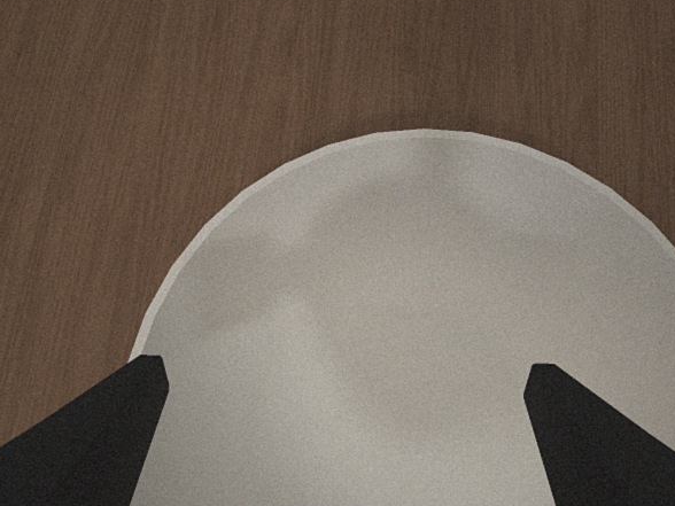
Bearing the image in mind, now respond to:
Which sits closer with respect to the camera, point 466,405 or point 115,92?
point 466,405

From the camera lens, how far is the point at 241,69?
0.685 ft

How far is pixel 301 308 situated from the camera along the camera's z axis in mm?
174

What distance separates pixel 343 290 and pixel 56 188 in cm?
12.9

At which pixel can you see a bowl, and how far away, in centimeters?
(412, 335), 17.5 centimeters

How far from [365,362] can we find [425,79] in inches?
5.00

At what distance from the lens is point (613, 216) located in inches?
5.79

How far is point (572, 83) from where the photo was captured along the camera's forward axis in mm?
204

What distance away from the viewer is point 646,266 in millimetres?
147

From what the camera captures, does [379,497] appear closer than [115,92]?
Yes

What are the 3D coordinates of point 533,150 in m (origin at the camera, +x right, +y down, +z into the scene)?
(0.064, -0.034, 0.149)

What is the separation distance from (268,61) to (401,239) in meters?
0.105

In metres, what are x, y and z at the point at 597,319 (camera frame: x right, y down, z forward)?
(0.093, 0.024, 0.161)

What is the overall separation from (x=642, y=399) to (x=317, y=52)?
19.0 centimetres

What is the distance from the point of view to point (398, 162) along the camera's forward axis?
15.9cm

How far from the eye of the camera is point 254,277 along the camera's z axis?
16.3 centimetres

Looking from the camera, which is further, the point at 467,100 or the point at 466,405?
the point at 467,100

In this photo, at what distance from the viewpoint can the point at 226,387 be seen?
0.525ft
